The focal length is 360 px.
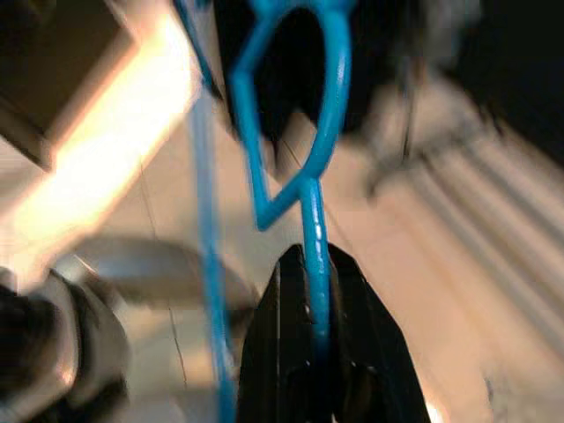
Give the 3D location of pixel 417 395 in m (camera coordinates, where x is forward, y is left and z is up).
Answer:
(0.072, -0.027, -0.038)

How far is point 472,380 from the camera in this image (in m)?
0.79

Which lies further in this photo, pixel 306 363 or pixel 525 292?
pixel 525 292

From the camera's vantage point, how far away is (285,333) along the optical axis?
0.07 meters

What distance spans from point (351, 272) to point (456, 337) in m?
0.88

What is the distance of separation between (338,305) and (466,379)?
903mm

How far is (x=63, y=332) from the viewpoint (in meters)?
0.29

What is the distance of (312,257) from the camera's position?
8.4cm

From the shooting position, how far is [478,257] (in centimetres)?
87.6

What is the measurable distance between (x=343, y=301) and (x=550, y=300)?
979mm

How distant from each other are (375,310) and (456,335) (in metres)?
0.89

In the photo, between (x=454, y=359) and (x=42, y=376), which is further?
(x=454, y=359)

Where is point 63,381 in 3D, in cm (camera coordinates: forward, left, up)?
(28.5, 17.3, -13.8)

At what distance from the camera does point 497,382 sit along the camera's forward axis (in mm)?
785

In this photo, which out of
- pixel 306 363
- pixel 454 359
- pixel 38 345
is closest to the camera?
pixel 306 363

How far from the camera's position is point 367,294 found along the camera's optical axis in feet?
0.26

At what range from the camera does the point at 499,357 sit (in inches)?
31.50
